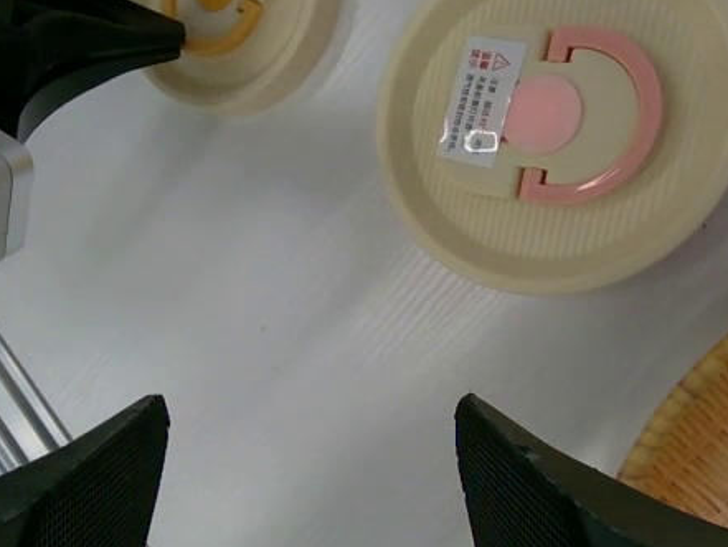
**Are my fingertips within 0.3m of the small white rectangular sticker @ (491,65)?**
Yes

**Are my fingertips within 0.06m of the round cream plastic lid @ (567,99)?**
No

